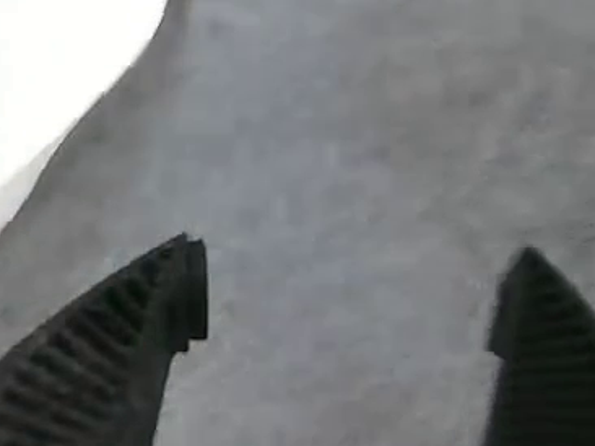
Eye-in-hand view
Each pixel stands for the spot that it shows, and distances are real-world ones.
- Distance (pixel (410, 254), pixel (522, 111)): 5.4 cm.
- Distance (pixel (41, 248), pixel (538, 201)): 14.7 cm.
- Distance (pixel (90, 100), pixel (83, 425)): 12.8 cm.
